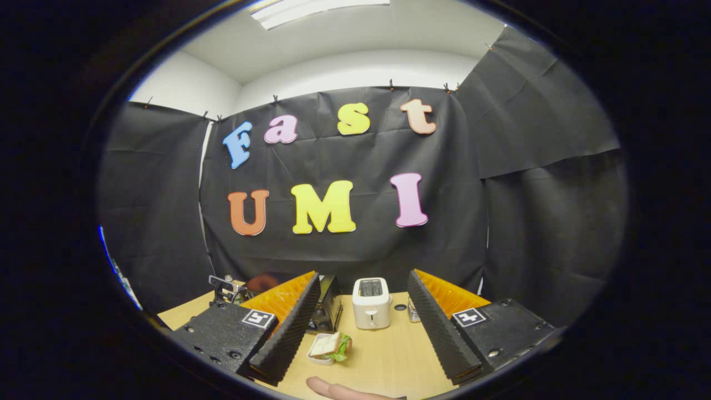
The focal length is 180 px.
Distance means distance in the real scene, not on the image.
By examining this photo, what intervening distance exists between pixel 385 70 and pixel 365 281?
1760 millimetres

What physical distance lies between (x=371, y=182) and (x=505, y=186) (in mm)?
699

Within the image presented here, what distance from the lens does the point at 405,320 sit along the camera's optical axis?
1.731 ft

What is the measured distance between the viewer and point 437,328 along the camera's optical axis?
0.066 metres

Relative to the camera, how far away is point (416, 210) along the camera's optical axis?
2.895ft

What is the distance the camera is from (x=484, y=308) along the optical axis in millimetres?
60

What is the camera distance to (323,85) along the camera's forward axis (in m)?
1.147

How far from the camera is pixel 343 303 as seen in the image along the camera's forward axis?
71.0 cm

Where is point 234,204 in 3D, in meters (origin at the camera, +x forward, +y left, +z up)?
(0.965, 0.801, -0.001)

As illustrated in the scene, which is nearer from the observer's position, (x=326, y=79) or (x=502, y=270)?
(x=502, y=270)

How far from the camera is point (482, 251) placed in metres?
0.802

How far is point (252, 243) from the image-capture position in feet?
3.093

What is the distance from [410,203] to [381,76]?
1202 millimetres

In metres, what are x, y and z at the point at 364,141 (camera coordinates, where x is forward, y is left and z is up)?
(0.936, -0.040, 0.393)

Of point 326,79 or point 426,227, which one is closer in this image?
point 426,227

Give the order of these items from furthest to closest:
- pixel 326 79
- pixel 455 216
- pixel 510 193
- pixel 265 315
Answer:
pixel 326 79
pixel 455 216
pixel 510 193
pixel 265 315

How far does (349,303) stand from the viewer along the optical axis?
717 mm

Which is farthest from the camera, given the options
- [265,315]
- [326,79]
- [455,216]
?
[326,79]

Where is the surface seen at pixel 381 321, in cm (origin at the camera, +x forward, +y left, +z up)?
(47.8, -8.3, -44.9)

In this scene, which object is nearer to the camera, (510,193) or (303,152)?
(510,193)

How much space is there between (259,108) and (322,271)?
51.54 inches

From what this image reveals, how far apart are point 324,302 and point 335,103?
3.842ft

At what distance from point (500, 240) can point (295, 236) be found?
43.22 inches
